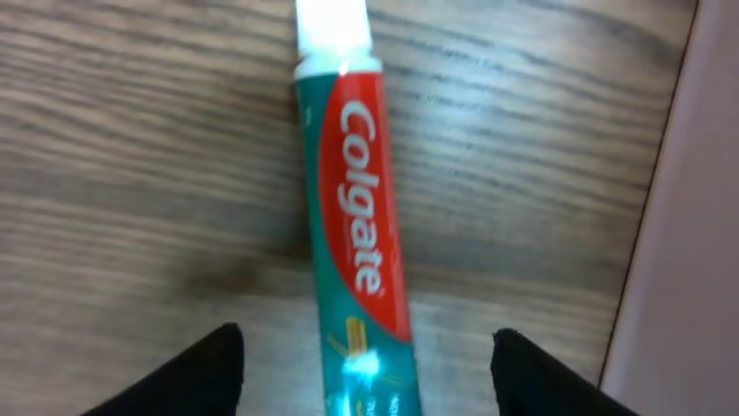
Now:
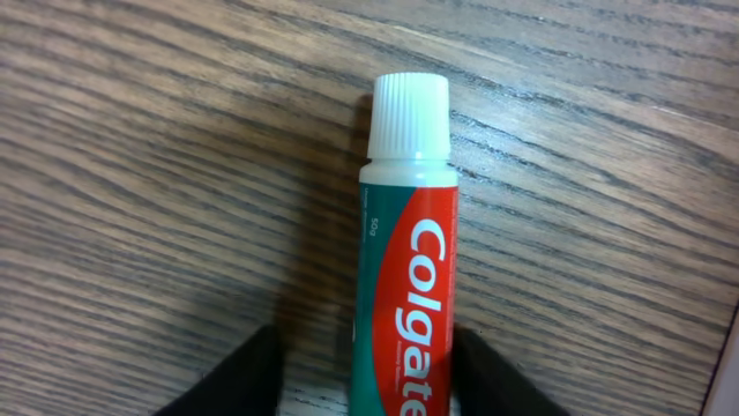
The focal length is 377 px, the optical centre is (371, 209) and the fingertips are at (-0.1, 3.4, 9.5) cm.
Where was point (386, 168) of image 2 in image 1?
[312, 60]
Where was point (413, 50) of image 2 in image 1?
out of view
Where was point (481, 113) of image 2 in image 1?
[405, 11]
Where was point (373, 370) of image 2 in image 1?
[327, 245]
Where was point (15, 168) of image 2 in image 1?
out of view
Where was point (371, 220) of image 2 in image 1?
[306, 110]
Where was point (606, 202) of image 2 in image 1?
[529, 82]
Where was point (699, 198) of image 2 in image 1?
[614, 67]
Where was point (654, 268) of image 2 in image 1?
[578, 139]
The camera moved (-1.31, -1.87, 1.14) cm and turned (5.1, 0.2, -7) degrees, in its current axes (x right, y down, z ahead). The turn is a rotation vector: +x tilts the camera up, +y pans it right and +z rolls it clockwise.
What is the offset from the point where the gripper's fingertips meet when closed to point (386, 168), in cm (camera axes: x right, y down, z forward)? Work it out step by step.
Match in image 1: (312, 60)
Lens distortion: small
Corrected for the turn = (312, 60) rotated by (-5.1, -0.2, 7) degrees = (329, 92)
Parallax in y = 92 - 168 = -76 px
Pixels from centre = 92 - 209 = -117 px
Depth = (focal length * move down - pixels from centre * move ahead) / parallax = (377 * (-1.87) - (-117) * 1.14) / (-76) = (-704.99 - (-133.38)) / (-76) = -571.61 / (-76) = 7.5 cm
Right of the camera = (x - centre x) * depth / focal length = (386 - 371) * 7.5 / 377 = 0.3 cm
Down from the camera = (y - centre y) * depth / focal length = (168 - 209) * 7.5 / 377 = -0.8 cm
Offset = (right, down, depth) - fingertips = (0.3, -0.8, 7.5) - (-0.1, 3.4, 9.5) = (0.4, -4.2, -2.0) cm
Between the fingers? no
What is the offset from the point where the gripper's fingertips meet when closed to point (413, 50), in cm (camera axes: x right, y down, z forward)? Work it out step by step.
Match in image 1: out of view, so can't triangulate
Depth ~ 9.2 cm
Right of the camera = (x - centre x) * depth / focal length = (413 - 371) * 9.2 / 377 = 1.0 cm
Down from the camera = (y - centre y) * depth / focal length = (50 - 209) * 9.2 / 377 = -3.9 cm
Offset = (right, down, depth) - fingertips = (1.0, -3.9, 9.2) - (-0.1, 3.4, 9.5) = (1.1, -7.3, -0.3) cm
Between the fingers? no
